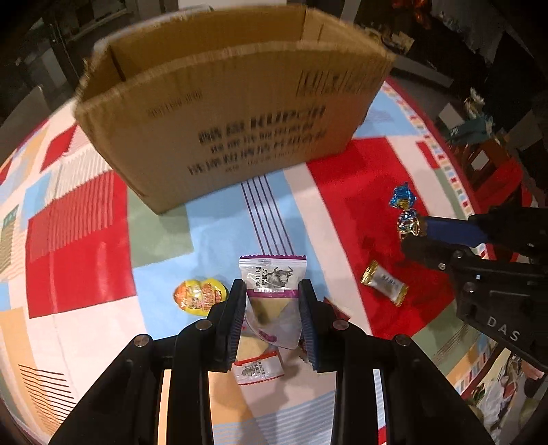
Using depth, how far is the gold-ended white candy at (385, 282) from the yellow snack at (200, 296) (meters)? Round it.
0.18 meters

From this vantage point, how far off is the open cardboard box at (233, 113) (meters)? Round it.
0.12 meters

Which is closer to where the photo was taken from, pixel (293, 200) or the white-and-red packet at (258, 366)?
the white-and-red packet at (258, 366)

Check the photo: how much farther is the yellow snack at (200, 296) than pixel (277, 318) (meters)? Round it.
0.05 meters

